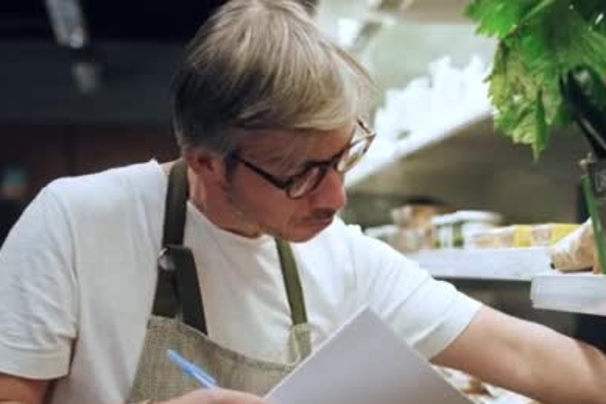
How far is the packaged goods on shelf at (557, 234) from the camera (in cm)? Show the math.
Opposite edges: (532, 229), (578, 227)
True size ≈ 7.8 cm
Size in the image = √((578 - 532)² + (229 - 227)²) = 46 px
Focal length ≈ 980 px
Depth = focal length × true size / size in the image = 980 × 7.8 / 46 = 166.2 cm
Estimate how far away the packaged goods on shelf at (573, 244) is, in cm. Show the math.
Opposite edges: (591, 217), (591, 270)
True size ≈ 7.5 cm
Size in the image = 270 - 217 = 53 px
Depth = focal length × true size / size in the image = 980 × 7.5 / 53 = 138.7 cm
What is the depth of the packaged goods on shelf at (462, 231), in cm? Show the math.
Opposite edges: (432, 228), (502, 219)
True size ≈ 16.0 cm
Size in the image = √((502 - 432)² + (228 - 219)²) = 71 px
Depth = focal length × true size / size in the image = 980 × 16.0 / 71 = 220.8 cm
